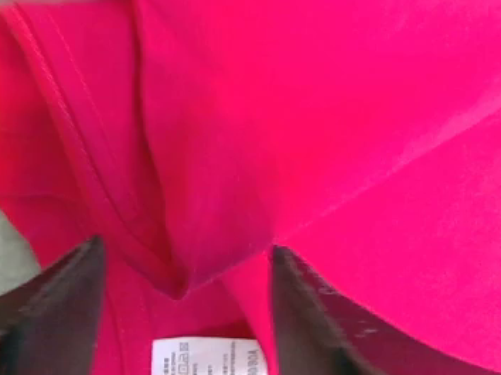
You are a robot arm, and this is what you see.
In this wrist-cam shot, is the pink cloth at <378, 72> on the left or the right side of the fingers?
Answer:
right
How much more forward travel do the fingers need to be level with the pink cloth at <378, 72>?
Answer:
0.062 m
